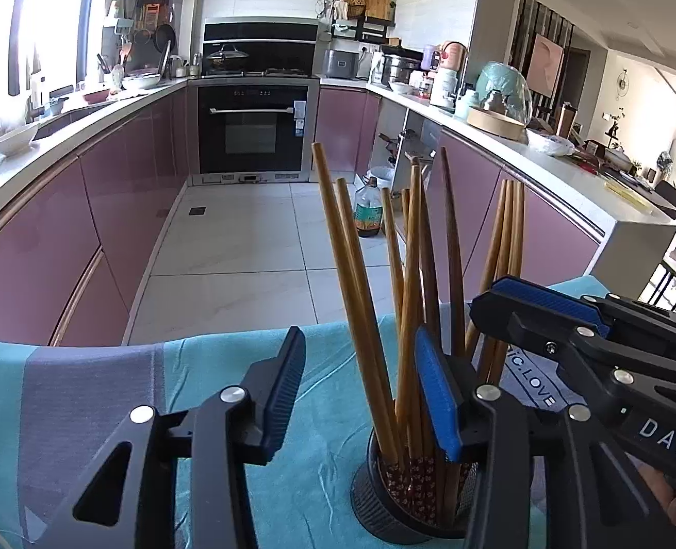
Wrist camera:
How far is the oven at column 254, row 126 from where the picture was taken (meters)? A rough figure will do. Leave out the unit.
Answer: 1.9
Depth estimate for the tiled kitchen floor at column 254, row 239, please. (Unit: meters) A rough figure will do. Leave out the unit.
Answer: 1.7
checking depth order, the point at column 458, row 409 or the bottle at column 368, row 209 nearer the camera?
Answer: point at column 458, row 409
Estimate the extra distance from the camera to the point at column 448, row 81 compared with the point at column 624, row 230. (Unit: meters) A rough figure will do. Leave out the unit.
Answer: 0.9
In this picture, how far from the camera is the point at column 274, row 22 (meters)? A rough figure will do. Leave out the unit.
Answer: 1.8
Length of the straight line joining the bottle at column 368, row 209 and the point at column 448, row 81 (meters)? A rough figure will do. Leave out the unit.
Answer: 0.8
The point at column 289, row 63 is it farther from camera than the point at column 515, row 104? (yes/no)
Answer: yes
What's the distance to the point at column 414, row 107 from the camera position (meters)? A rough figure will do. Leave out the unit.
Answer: 1.3
